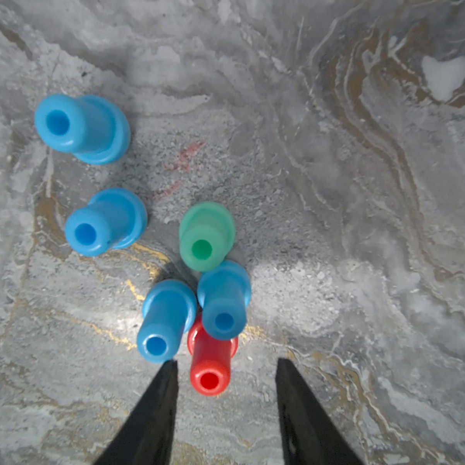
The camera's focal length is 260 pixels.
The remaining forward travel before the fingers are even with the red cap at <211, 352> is 0.016 meters.
